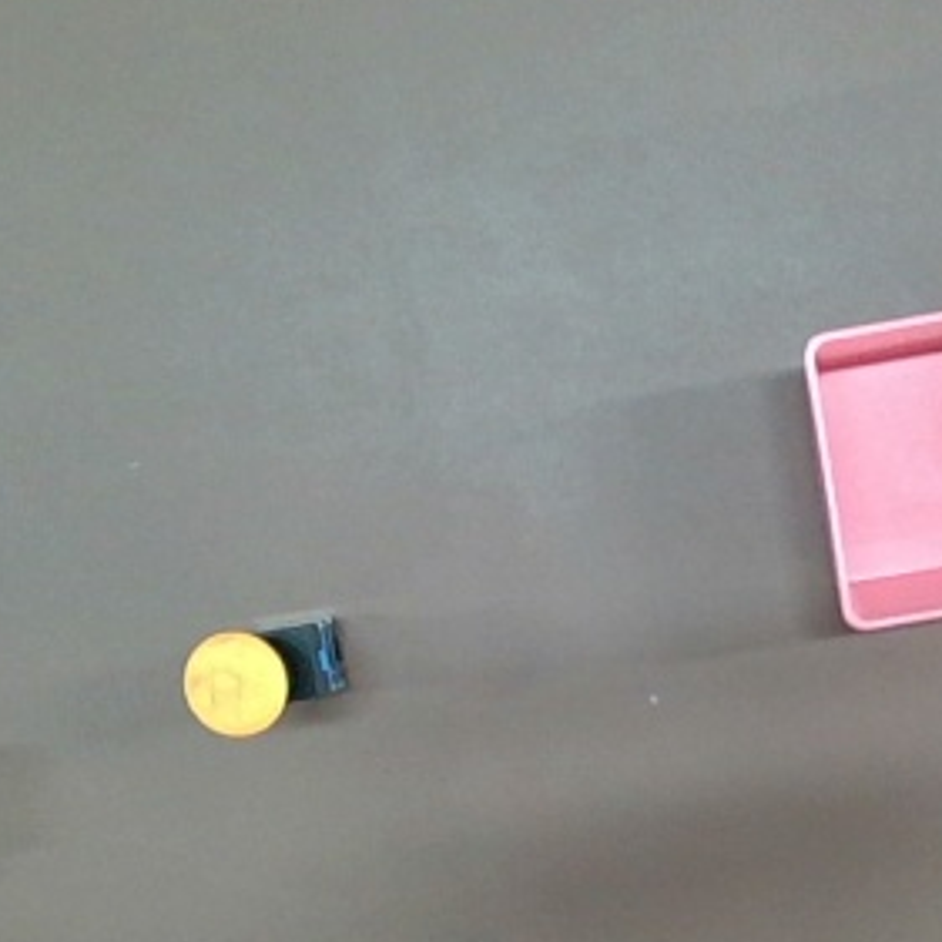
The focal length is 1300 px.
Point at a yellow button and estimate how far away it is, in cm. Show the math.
Position in the image: (236, 688)
Endpoints: (238, 631), (238, 735)
Span in pixels = 735 - 631 = 104 px
Real span ≈ 3.8 cm
Depth = focal length × real span / span in pixels = 1300 × 3.8 / 104 = 47.5 cm
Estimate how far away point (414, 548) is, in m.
0.541
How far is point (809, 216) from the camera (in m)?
0.522
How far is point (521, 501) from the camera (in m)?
0.538
